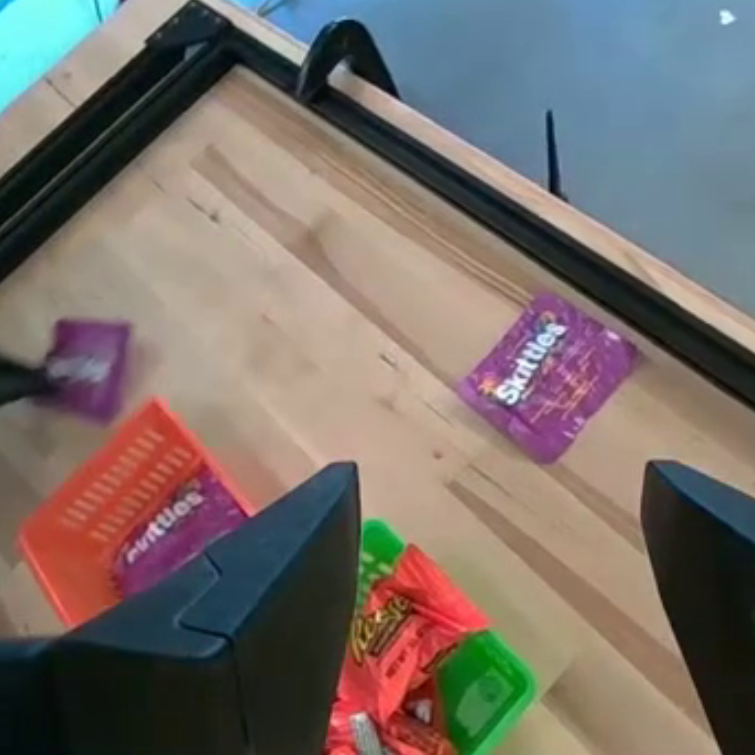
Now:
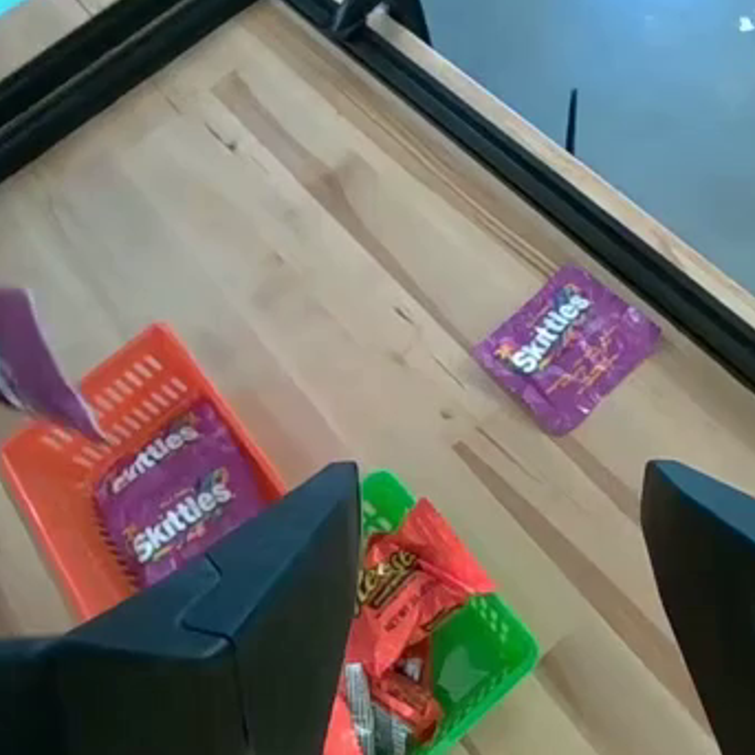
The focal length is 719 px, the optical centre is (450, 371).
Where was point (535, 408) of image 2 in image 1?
[522, 438]
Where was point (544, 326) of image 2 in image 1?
[524, 357]
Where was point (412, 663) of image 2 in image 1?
[422, 705]
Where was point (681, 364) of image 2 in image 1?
[661, 379]
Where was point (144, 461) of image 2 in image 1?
[154, 530]
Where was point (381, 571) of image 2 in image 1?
[379, 618]
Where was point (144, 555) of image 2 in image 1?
hidden
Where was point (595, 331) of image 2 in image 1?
[573, 355]
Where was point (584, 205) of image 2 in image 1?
[551, 234]
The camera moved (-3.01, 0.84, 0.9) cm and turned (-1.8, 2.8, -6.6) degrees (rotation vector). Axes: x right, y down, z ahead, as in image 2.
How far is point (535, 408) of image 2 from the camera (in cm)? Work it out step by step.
Match in image 1: (522, 438)
Lens distortion: small
Corrected for the turn = (522, 438) rotated by (1.8, -2.8, 6.6) degrees = (480, 421)
Shift in x = 480 - 535 = -55 px
Pixels from centre = 480 - 450 = 30 px
Depth = (focal length * move right - pixels from centre * move ahead) / shift = (719 * (-3.01) - 30 * 0.9) / (-55) = (-2164.19 - 27) / (-55) = -2191.19 / (-55) = 39.8 cm
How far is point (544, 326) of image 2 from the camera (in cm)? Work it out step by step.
Match in image 1: (524, 357)
Lens distortion: small
Corrected for the turn = (524, 357) rotated by (1.8, -2.8, 6.6) degrees = (491, 341)
Shift in x = 491 - 544 = -53 px
Pixels from centre = 491 - 450 = 41 px
Depth = (focal length * move right - pixels from centre * move ahead) / shift = (719 * (-3.01) - 41 * 0.9) / (-53) = (-2164.19 - 36.9) / (-53) = -2201.09 / (-53) = 41.5 cm
